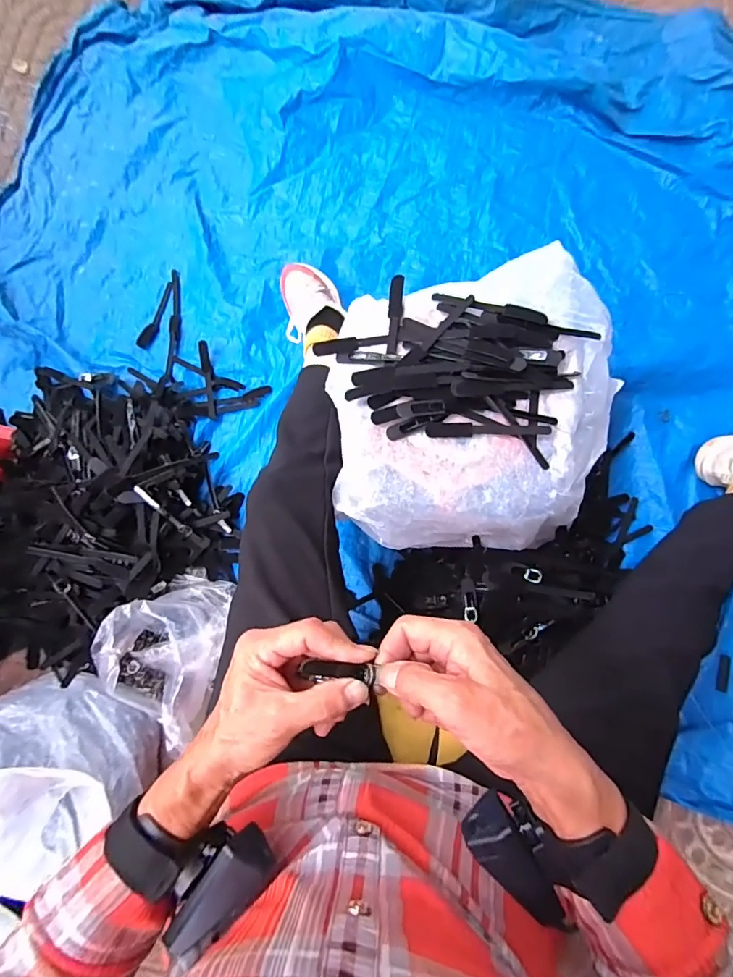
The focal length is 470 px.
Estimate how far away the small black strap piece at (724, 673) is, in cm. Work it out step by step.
Edges: (725, 654), (720, 692)
Actual size ≈ 6.1 cm
Size in the image = √((725 − 720)² + (692 − 654)²) = 38 px
Depth = focal length × actual size ÷ size in the image = 470 × 6.1 ÷ 38 = 75.4 cm
